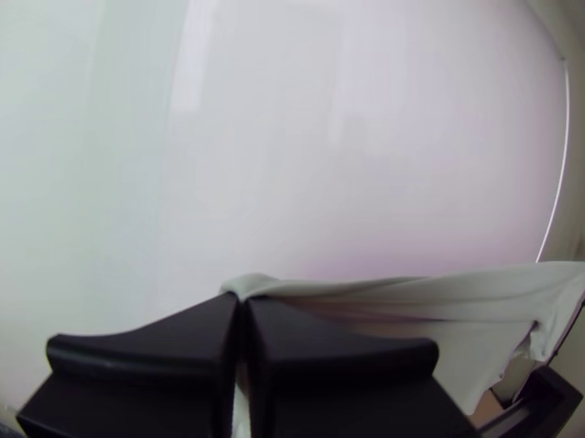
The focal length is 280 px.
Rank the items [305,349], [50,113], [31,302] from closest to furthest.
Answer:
[305,349] → [50,113] → [31,302]

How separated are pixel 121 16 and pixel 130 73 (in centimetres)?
9.5

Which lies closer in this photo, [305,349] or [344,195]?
[305,349]

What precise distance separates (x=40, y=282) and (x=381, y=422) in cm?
55.7

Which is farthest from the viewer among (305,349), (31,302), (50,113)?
(31,302)

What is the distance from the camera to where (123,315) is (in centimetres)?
39.7

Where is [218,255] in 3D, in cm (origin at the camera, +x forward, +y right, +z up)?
(38.8, -10.5, -5.2)

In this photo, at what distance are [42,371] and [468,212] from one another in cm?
92.6

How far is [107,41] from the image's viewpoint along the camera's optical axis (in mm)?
262

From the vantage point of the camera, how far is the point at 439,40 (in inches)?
11.61

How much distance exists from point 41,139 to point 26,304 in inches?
13.32

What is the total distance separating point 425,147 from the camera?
1.084ft

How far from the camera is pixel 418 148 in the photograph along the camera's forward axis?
0.337m

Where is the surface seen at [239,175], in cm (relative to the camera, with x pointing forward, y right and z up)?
(35.2, -6.7, 5.6)

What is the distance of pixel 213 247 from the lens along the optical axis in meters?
0.384

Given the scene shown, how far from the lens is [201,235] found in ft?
1.240

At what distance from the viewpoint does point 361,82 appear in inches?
12.09

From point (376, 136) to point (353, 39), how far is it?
126 mm

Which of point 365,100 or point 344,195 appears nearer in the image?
point 365,100

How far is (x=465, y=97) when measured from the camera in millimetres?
320

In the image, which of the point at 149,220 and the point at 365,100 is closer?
the point at 365,100

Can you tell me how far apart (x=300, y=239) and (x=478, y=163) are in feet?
0.936

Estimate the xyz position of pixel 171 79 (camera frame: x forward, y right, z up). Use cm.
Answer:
(30.5, -14.8, 18.3)
